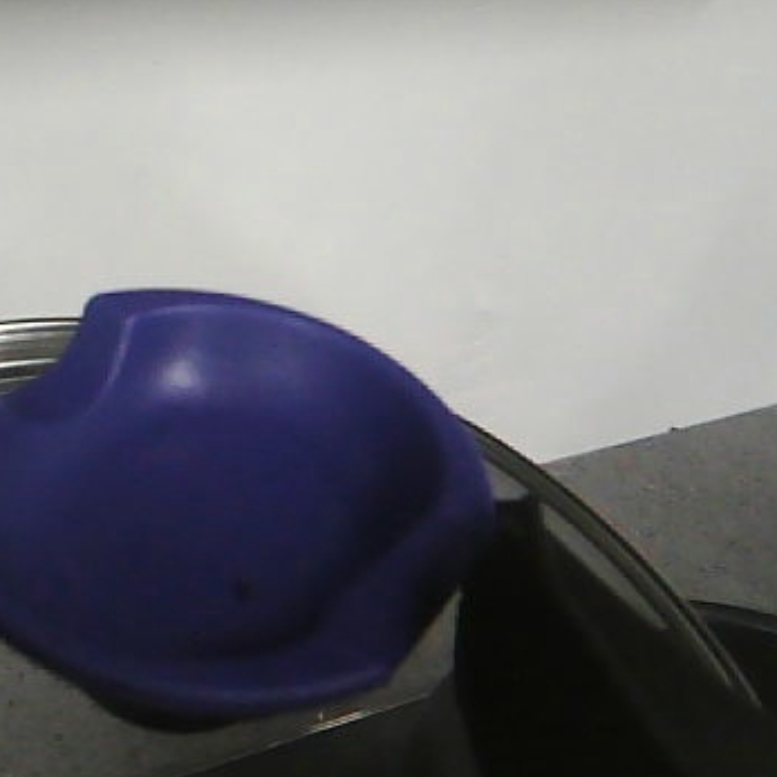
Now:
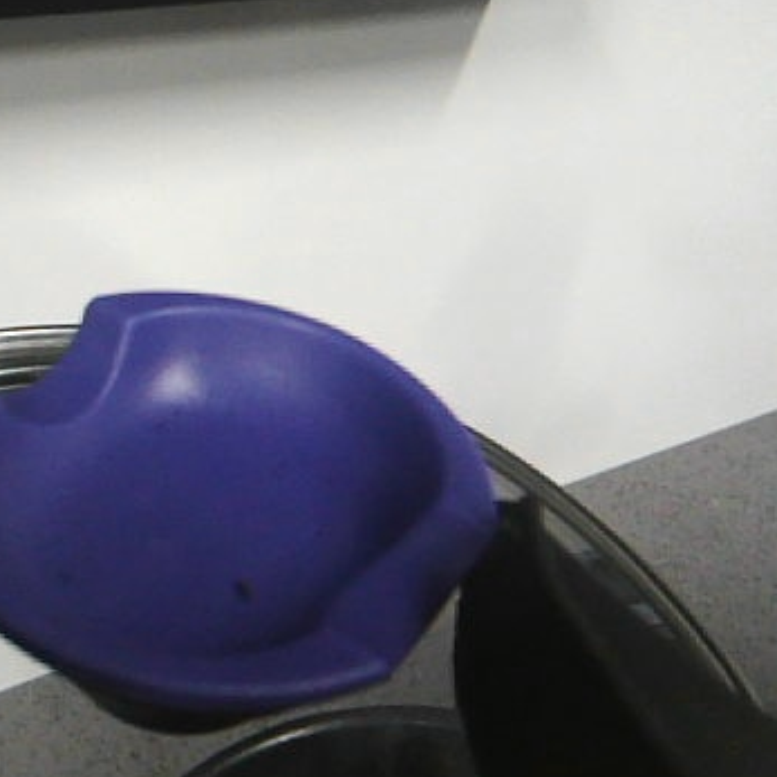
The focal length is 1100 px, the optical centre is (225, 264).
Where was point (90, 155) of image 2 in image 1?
[349, 28]
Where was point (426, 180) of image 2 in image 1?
[676, 76]
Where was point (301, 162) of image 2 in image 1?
[553, 49]
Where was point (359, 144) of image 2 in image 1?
[614, 33]
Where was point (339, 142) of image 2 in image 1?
[595, 29]
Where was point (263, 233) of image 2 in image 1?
[504, 122]
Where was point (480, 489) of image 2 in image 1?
on the gripper
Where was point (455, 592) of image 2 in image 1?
on the gripper
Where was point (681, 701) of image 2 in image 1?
on the gripper
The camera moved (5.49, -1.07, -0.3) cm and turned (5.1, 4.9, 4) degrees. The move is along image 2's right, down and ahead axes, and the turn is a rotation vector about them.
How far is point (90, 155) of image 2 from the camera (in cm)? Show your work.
Same point in image 1: (349, 28)
Lens distortion: small
Corrected for the turn = (349, 28) rotated by (-5.1, -4.9, -4) degrees = (240, 125)
Parallax in x = 240 - 90 = 150 px
Pixels from centre = 240 - 225 = 15 px
Depth = (focal length * move right - pixels from centre * move ahead) / parallax = (1100 * 5.49 - 15 * (-0.3)) / 150 = (6039 - (-4.5)) / 150 = 6043.5 / 150 = 40.3 cm
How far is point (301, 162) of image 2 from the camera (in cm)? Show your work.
Same point in image 1: (553, 49)
Lens distortion: small
Corrected for the turn = (553, 49) rotated by (-5.1, -4.9, -4) degrees = (437, 134)
Parallax in x = 437 - 301 = 136 px
Pixels from centre = 437 - 225 = 212 px
Depth = (focal length * move right - pixels from centre * move ahead) / parallax = (1100 * 5.49 - 212 * (-0.3)) / 136 = (6039 - (-63.6)) / 136 = 6102.6 / 136 = 44.9 cm
